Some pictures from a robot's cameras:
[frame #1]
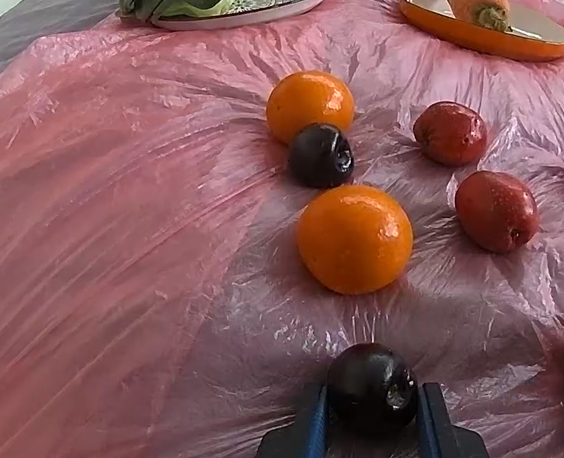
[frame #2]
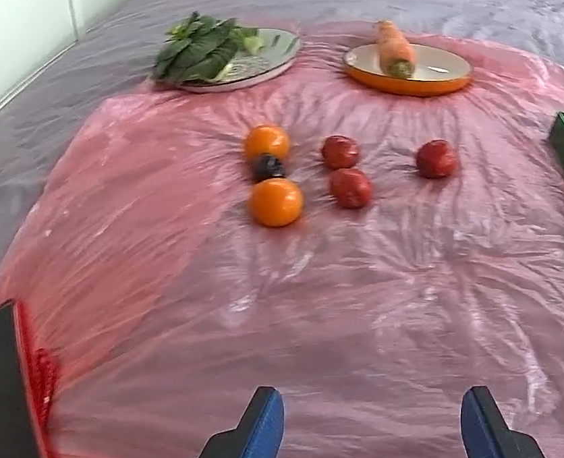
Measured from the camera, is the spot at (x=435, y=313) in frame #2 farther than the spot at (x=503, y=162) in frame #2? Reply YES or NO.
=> NO
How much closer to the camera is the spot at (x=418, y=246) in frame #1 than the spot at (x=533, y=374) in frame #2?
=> 4.9 centimeters
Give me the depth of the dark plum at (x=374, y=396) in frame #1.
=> 9.8 centimeters
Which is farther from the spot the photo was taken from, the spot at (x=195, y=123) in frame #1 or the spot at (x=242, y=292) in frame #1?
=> the spot at (x=195, y=123) in frame #1
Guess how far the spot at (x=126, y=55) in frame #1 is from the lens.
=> 23.7 centimeters
